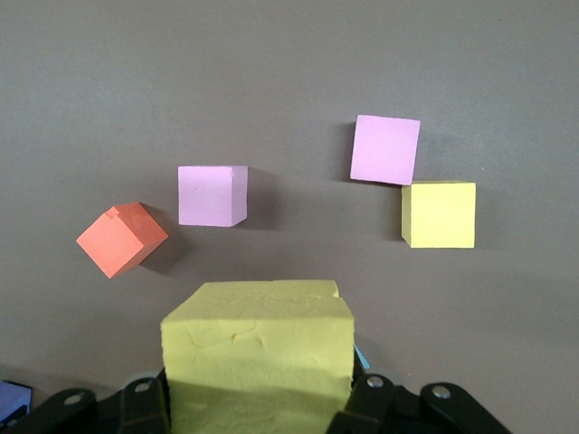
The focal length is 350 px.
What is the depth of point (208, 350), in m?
0.112
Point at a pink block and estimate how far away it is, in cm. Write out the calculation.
Pixel: (384, 140)
Endpoints: (381, 181), (388, 117)
Apparent span = √((388 − 381)² + (181 − 117)²) = 64 px
True span ≈ 6.0 cm
Distance from the camera = focal length × true span ÷ apparent span = 350 × 6.0 ÷ 64 = 32.8 cm
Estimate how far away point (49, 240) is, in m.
0.468
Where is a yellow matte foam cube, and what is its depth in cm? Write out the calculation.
Pixel: (258, 353)
Endpoints: (163, 357), (353, 357)
Apparent span = 353 − 163 = 190 px
True span ≈ 6.2 cm
Distance from the camera = focal length × true span ÷ apparent span = 350 × 6.2 ÷ 190 = 11.4 cm
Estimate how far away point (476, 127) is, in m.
0.372
